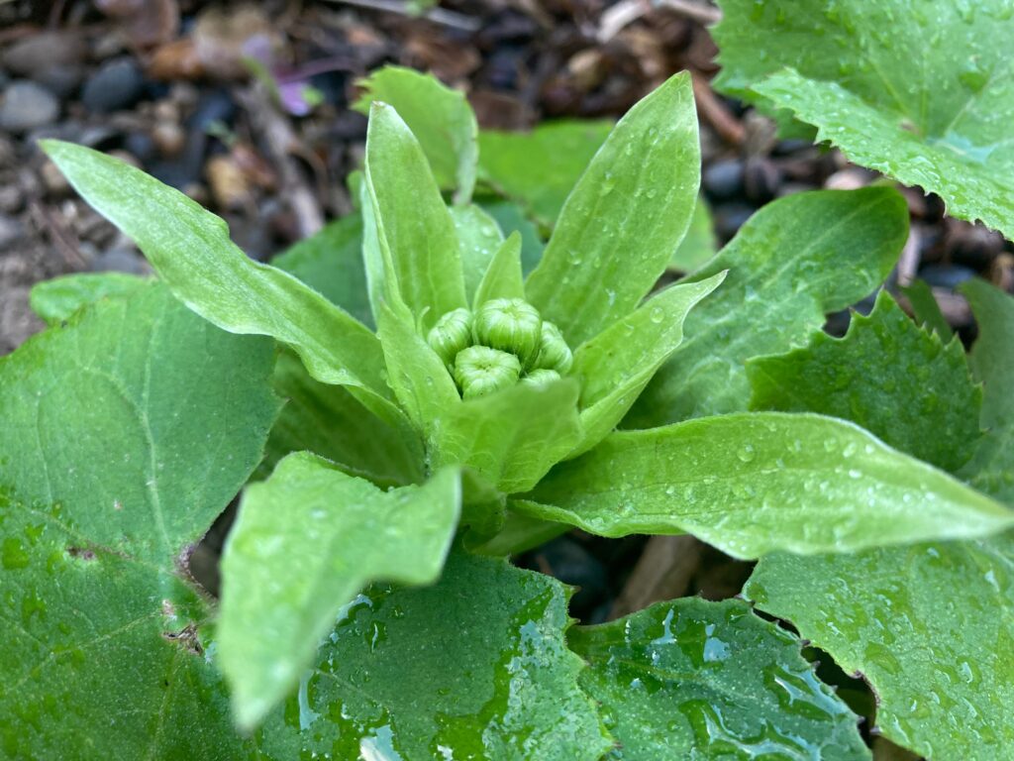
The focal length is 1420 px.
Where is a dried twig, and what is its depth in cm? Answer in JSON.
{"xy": [659, 574], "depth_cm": 30.7}
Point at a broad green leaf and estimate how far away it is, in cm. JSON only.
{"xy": [227, 273], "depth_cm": 24.8}
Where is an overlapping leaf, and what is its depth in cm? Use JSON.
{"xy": [773, 295], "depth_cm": 27.6}
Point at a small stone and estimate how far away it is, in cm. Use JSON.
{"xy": [114, 86], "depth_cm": 40.2}
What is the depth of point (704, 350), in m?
0.277
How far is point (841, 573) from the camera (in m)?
0.254
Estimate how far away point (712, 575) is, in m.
0.309
